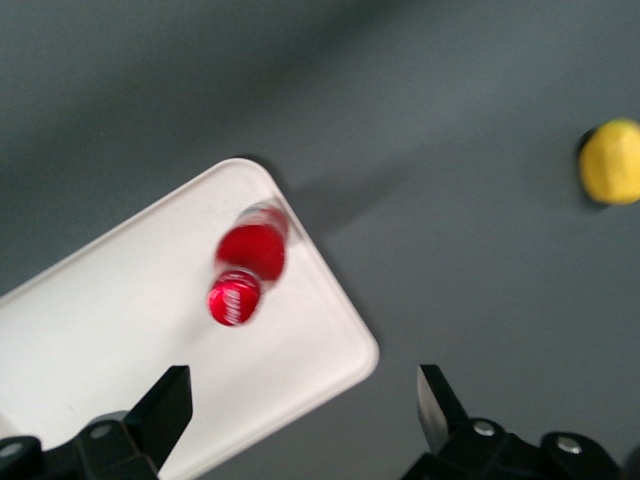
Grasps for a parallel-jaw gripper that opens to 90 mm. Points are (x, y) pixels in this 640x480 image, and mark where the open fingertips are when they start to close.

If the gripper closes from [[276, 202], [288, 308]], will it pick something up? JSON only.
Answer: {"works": false, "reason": "slips"}

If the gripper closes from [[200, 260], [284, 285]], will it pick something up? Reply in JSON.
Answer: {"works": true}

